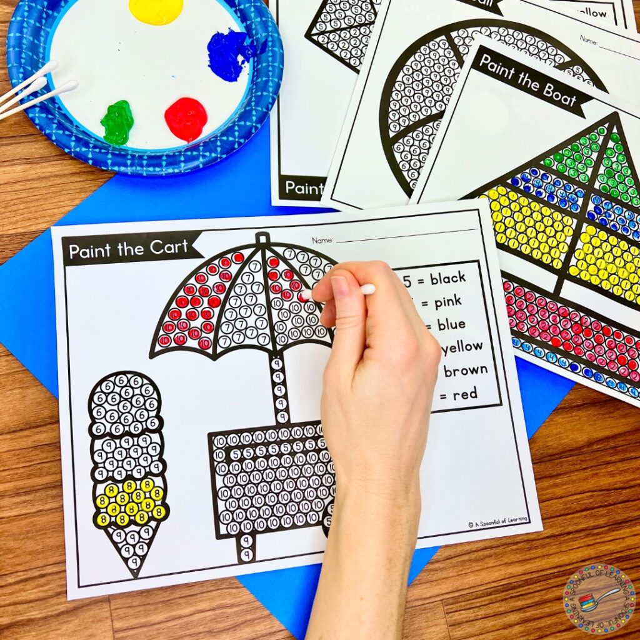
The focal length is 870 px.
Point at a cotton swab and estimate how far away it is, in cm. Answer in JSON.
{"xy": [363, 289], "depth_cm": 48.8}
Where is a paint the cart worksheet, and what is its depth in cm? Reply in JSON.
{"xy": [252, 392], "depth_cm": 54.1}
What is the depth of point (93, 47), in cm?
53.9
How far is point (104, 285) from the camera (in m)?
0.538
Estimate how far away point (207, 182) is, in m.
0.557
